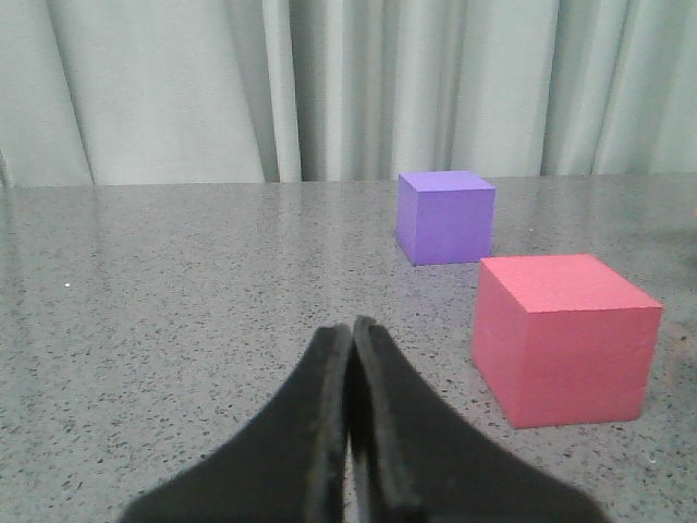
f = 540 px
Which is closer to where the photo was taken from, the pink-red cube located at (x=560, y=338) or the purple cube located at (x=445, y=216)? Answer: The pink-red cube
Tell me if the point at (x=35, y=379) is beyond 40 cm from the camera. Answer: No
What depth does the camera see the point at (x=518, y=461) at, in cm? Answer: 7.0 cm
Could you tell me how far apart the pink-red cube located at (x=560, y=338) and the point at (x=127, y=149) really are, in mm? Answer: 532 mm
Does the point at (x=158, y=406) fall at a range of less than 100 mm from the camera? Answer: No
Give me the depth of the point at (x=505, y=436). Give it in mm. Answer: 241 mm
